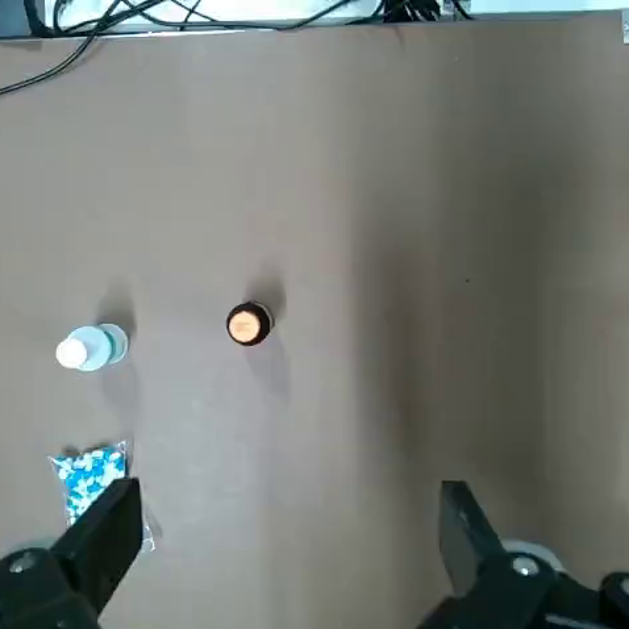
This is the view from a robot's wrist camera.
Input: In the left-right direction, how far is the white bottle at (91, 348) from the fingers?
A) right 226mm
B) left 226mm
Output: B
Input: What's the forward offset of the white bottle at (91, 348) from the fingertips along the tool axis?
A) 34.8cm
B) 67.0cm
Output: A
